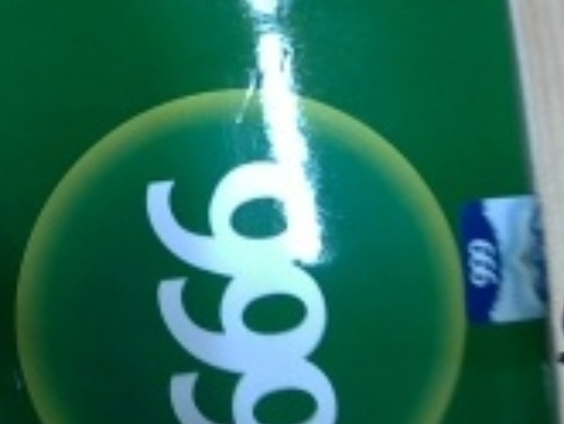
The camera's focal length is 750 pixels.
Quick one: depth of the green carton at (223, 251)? 90 mm
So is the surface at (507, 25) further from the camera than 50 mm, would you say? Yes
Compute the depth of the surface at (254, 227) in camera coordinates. 90 mm
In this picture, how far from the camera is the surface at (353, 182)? 92 mm
